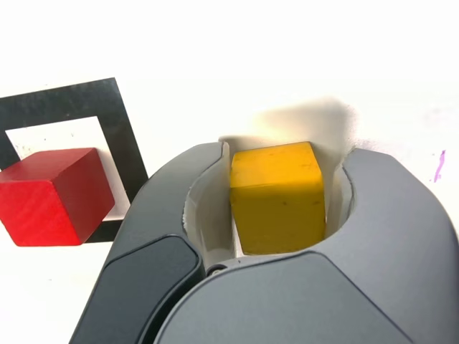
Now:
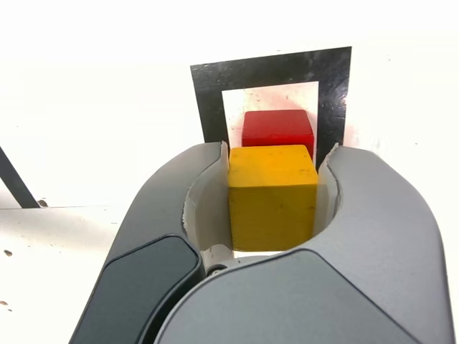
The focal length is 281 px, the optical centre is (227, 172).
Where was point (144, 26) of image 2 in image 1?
out of view
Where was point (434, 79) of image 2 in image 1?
[219, 108]
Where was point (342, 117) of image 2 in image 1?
[138, 155]
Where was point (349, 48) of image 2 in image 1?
[114, 78]
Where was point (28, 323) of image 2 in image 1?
out of view
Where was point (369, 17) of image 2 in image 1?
[121, 43]
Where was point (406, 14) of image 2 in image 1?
[158, 38]
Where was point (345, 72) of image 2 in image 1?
[120, 104]
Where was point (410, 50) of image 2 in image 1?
[179, 77]
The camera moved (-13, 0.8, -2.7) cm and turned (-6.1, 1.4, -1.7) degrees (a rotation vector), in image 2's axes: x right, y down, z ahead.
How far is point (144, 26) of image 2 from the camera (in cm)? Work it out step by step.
In image 1: out of view, so can't triangulate
Depth by eye ≈ 16.7 cm
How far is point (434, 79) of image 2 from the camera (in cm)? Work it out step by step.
In image 1: (219, 108)
Lens distortion: small
Corrected for the turn = (219, 108) rotated by (6.1, -1.4, 1.7) degrees = (214, 75)
Disparity in x = 214 − 434 = -220 px
Pixels from centre = 214 − 227 = -13 px
Depth = (focal length × move right − pixels from centre × move ahead) / disparity = (281 × (-13) − (-13) × (-2.7)) / (-220) = (-3653 − 35.1) / (-220) = -3688.1 / (-220) = 16.8 cm
